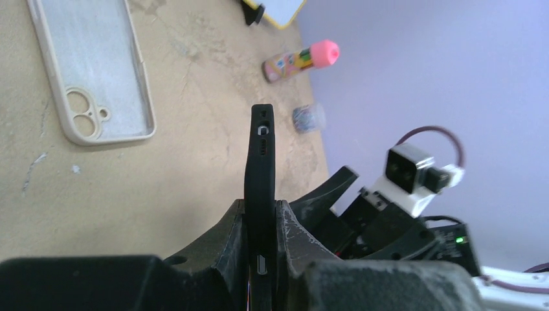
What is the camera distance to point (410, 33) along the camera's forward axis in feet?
2.200

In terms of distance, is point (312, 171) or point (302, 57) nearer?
point (302, 57)

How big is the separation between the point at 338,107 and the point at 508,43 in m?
0.387

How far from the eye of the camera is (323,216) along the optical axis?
0.313m

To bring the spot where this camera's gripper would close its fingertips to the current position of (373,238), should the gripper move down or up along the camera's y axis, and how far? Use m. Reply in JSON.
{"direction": "down", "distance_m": 0.054}

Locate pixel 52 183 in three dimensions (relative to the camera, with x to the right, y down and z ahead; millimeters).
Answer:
(-149, 17, 181)

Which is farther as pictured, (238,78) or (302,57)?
(302,57)

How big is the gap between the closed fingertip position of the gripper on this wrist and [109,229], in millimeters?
138

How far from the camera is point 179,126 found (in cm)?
29.3

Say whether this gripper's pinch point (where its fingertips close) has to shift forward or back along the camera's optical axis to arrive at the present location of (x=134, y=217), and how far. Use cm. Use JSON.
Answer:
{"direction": "forward", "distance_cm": 8.1}

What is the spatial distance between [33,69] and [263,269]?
0.202 metres

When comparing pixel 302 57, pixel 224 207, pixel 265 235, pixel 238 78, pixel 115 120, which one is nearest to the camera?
pixel 265 235

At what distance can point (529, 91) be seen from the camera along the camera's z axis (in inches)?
23.01

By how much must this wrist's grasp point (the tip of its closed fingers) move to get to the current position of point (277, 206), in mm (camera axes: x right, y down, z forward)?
(7, -3, -20)

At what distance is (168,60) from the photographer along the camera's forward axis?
296mm

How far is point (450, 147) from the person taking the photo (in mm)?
655

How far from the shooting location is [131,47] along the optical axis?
0.839 ft

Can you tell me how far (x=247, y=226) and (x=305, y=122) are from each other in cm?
48.9

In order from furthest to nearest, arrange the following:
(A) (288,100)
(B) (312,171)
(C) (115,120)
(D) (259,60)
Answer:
(B) (312,171) > (A) (288,100) > (D) (259,60) > (C) (115,120)

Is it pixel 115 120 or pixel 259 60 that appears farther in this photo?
pixel 259 60

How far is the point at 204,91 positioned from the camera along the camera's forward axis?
343mm

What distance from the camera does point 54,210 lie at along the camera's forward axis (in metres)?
0.179

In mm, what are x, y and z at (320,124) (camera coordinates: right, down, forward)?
(87, -70, 586)

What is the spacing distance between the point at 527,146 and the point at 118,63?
76.5 centimetres

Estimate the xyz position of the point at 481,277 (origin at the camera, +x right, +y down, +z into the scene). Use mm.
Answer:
(280, 165, 379)

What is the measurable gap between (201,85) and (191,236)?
0.178m

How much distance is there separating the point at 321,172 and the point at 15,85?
1.976 feet
